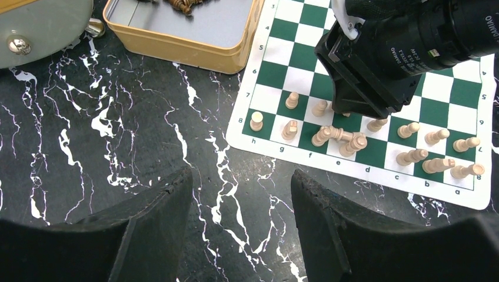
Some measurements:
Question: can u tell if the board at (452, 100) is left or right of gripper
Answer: right

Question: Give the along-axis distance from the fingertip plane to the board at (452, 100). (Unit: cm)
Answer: ~17.9 cm

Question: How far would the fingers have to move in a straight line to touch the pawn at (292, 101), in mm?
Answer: ~196 mm

